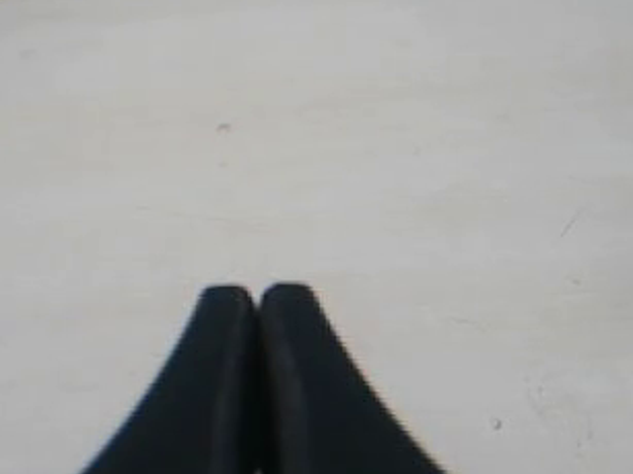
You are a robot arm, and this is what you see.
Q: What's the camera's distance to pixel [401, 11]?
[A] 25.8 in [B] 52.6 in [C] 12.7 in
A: [A] 25.8 in
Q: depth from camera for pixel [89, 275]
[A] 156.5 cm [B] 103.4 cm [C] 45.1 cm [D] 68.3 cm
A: [C] 45.1 cm
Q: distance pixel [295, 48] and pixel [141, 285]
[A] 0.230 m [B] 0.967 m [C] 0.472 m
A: [A] 0.230 m
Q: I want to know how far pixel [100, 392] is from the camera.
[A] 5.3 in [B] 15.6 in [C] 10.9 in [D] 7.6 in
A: [B] 15.6 in
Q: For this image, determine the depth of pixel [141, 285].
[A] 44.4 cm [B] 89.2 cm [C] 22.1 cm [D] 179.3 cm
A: [A] 44.4 cm
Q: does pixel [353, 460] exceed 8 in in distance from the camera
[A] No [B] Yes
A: [A] No
